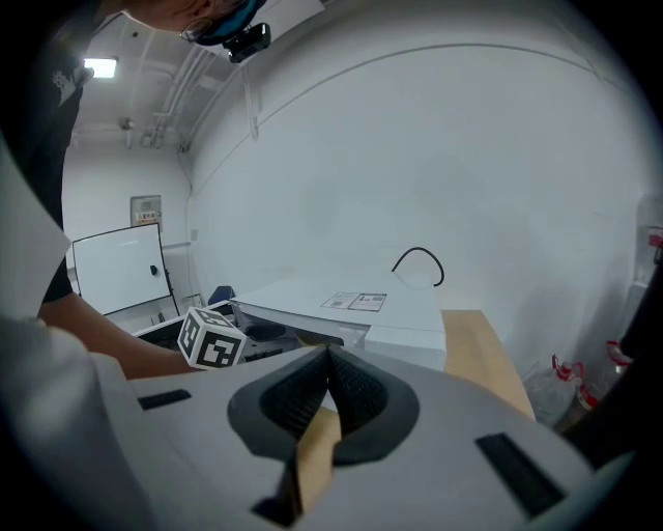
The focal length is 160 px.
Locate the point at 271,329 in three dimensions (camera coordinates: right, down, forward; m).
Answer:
(-0.122, 0.128, 0.290)

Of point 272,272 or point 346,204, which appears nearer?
point 346,204

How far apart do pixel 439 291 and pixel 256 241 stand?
45.89 inches

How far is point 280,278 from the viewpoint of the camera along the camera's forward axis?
1.03 meters

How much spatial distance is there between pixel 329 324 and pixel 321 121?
98.6 centimetres

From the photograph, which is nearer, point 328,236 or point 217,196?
point 328,236

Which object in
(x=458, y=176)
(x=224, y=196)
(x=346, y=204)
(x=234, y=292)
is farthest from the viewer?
(x=234, y=292)

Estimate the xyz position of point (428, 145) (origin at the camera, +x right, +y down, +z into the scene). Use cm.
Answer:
(39.6, -49.5, 49.4)

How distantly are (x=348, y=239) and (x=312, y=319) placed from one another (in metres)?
0.57

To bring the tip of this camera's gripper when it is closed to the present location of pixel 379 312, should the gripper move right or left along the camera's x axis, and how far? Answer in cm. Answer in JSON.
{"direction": "right", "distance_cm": 6.9}

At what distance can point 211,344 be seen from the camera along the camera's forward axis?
0.518 ft

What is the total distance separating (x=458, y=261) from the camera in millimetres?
536

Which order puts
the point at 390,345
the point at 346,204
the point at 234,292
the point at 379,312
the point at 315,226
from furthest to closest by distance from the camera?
the point at 234,292 > the point at 315,226 > the point at 346,204 > the point at 379,312 > the point at 390,345

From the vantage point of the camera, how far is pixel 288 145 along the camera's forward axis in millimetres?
802

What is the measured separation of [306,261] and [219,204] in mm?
1176

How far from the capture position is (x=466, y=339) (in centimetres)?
37.8

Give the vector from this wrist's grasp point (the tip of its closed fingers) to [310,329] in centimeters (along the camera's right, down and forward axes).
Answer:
(-2.8, 4.6, 12.4)

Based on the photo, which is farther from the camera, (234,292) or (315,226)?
(234,292)

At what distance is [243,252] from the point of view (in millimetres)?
1181

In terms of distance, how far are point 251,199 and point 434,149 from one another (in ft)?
3.78

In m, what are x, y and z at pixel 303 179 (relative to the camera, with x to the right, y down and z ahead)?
(-0.165, -0.475, 0.800)

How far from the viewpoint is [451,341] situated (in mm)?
393

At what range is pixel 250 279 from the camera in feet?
3.95

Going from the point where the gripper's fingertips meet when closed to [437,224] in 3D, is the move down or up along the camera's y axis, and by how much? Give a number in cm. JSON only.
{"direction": "up", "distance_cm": 21.7}

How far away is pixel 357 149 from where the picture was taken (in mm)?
633

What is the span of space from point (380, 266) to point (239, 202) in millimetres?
1163

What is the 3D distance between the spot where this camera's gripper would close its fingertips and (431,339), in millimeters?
103
